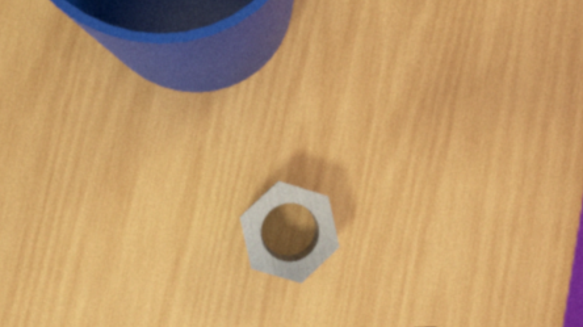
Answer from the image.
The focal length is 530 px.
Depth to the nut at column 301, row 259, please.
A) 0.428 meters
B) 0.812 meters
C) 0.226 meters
C
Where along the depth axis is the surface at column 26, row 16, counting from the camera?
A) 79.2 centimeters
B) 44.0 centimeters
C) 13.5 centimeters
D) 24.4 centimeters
D
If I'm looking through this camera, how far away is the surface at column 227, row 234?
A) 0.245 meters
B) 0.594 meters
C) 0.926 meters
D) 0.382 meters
A
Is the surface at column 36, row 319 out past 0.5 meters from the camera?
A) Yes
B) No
B
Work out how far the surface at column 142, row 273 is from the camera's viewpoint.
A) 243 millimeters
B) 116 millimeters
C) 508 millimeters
A
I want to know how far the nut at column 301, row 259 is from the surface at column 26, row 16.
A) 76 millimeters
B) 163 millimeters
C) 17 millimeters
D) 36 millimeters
B
